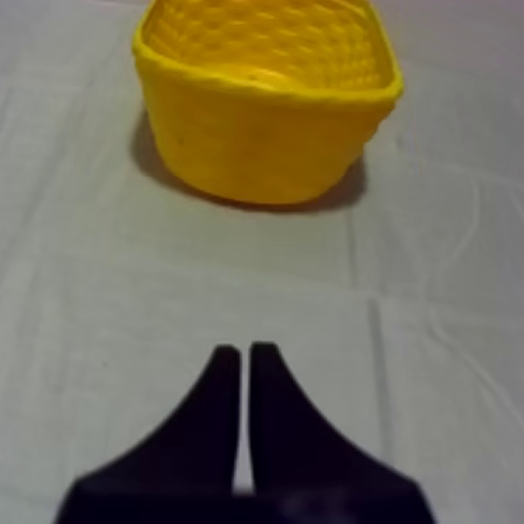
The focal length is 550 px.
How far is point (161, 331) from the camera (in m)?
0.304
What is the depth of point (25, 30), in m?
0.492
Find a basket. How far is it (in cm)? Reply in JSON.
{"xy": [262, 94], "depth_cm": 29.9}
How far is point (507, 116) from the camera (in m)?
0.583
